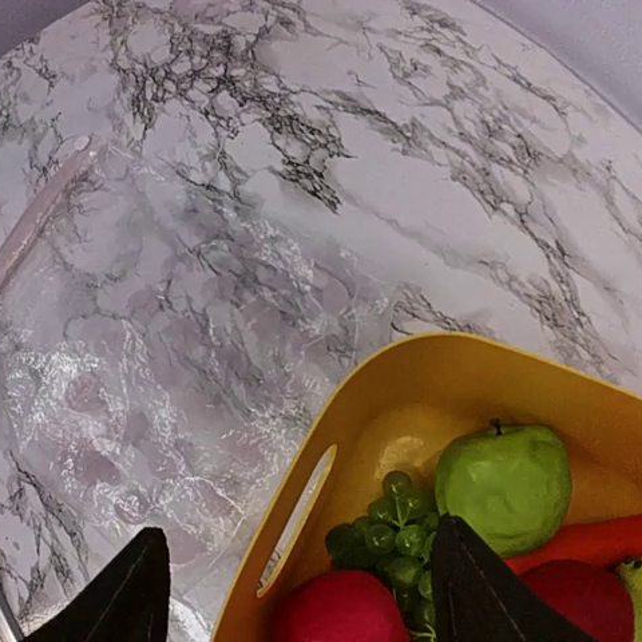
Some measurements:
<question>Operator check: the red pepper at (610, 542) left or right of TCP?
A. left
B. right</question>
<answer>B</answer>
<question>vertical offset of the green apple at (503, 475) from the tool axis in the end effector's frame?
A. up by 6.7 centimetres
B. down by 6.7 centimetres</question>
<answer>B</answer>
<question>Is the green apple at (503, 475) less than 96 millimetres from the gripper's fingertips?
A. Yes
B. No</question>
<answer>B</answer>
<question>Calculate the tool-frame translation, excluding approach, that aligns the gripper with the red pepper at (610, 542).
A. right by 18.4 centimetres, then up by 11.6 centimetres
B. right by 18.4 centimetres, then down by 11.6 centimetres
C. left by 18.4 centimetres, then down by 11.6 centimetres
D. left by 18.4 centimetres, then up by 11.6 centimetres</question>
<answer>B</answer>
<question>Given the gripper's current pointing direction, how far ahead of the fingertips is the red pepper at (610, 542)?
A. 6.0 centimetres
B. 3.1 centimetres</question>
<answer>A</answer>
